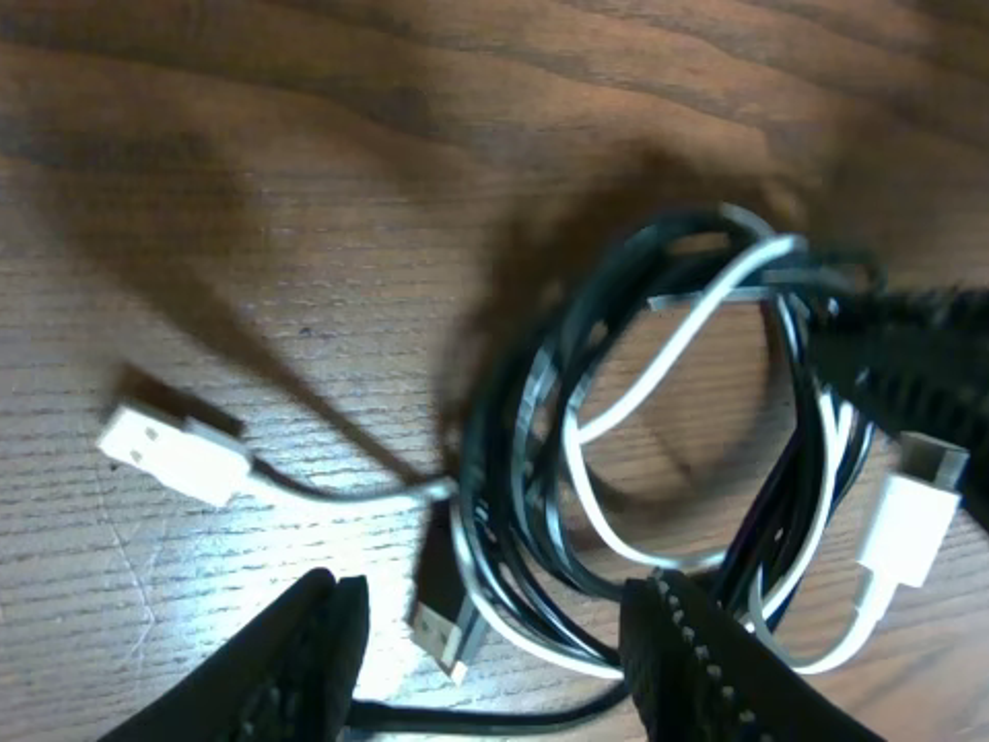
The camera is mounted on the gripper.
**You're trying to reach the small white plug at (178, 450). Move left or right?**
Hmm, left.

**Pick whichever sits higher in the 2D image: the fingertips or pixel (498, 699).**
The fingertips are higher in the 2D image.

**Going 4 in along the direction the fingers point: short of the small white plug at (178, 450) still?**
no

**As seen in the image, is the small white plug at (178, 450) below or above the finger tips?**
In the image, the small white plug at (178, 450) is above the finger tips.

